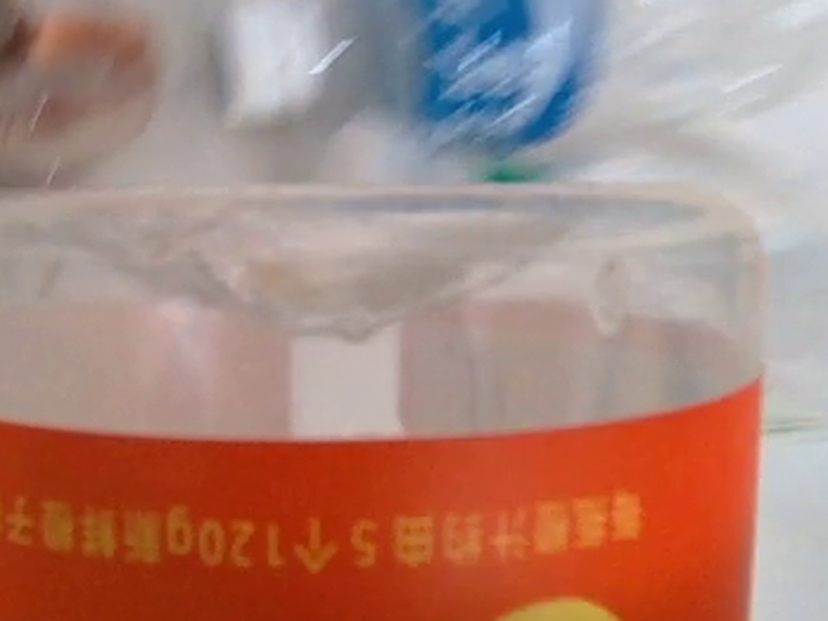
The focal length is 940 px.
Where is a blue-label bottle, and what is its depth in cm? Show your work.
Position in the image: (482, 20)
Opposite edges: (358, 42), (606, 14)
Size in pixels = sqrt((606 - 358)^2 + (42 - 14)^2) = 250 px
True size: about 6.1 cm
Depth = focal length * true size / size in pixels = 940 * 6.1 / 250 = 22.9 cm
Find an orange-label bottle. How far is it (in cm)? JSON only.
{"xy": [319, 470], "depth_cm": 5.0}
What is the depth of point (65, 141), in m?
0.194
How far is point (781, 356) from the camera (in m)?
0.306
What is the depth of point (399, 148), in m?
0.214
